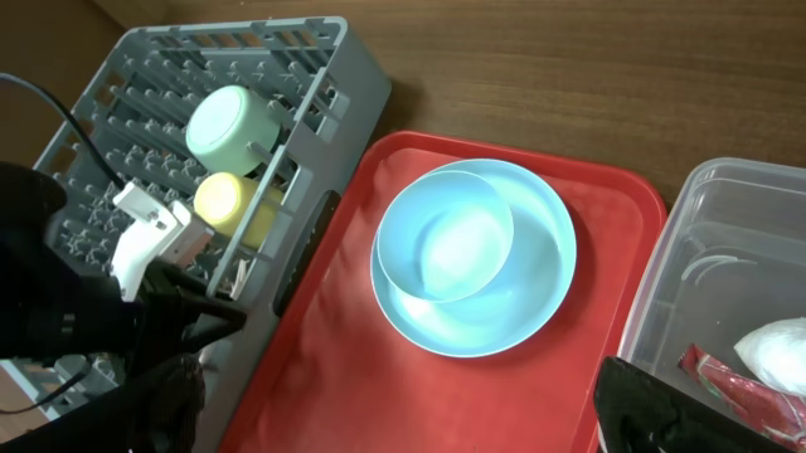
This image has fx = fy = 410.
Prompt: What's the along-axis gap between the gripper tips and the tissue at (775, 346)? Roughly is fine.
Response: 12 centimetres

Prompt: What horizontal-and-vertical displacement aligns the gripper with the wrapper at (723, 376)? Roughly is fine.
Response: right by 21 centimetres and down by 12 centimetres

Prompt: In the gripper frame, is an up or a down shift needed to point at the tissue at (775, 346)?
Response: down

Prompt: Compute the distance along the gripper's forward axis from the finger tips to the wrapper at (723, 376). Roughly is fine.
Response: 12 centimetres

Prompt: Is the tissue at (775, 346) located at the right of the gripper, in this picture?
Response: yes

